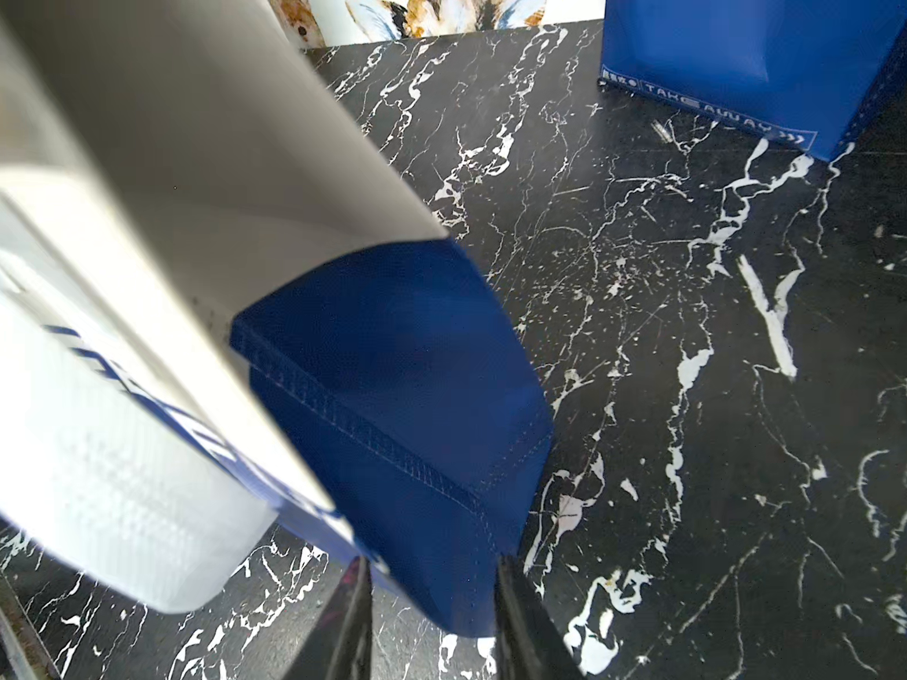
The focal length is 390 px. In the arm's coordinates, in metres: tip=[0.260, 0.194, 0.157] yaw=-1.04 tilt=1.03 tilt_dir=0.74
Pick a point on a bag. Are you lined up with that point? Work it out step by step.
Bag: pixel (792, 70)
Spot straight below the gripper: (522, 587)
Gap right in the image ≈ 0.200 m
Gap up in the image ≈ 0.260 m
Image right, in the arm's axes = (cos(yaw), sin(yaw)) = (cos(-1.04), sin(-1.04)) = (0.506, -0.862)
Image up, in the arm's axes = (-sin(yaw), cos(yaw)) = (0.862, 0.506)
Move = gap right × image right + gap up × image up = 0.200 × (0.506, -0.862) + 0.260 × (0.862, 0.506) = (0.325, -0.041) m
New position = tip + move = (0.260, 0.194) + (0.325, -0.041) = (0.585, 0.153) m
Length of the move = √(0.325² + (-0.041)²) = 0.328 m
Lined up (within 0.02 m)? 0.328 ≥ 0.02, so no
